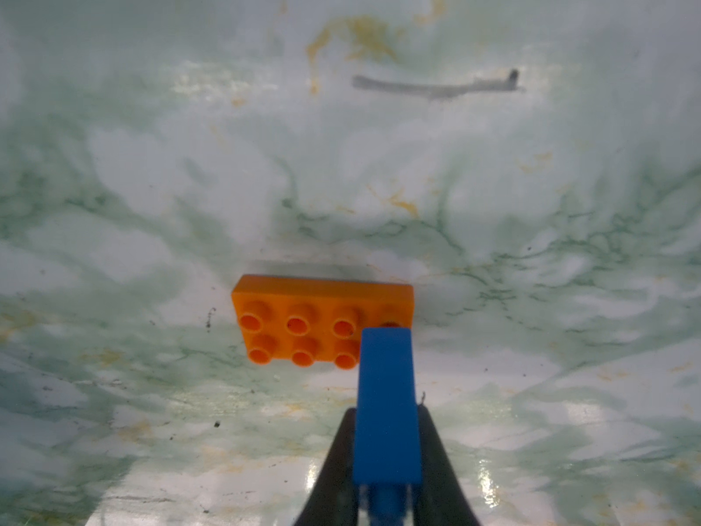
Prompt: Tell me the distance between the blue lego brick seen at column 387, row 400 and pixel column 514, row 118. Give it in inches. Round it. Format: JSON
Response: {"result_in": 3}

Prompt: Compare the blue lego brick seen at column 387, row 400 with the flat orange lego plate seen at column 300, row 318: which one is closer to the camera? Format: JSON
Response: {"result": "blue lego brick"}

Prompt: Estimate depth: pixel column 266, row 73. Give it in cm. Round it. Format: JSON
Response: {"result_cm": 8}

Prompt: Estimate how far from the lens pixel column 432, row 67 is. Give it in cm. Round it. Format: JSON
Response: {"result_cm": 7}

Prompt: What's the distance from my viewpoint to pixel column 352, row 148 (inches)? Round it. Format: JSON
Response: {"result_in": 3}

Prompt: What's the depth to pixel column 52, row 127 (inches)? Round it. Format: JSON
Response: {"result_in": 4}

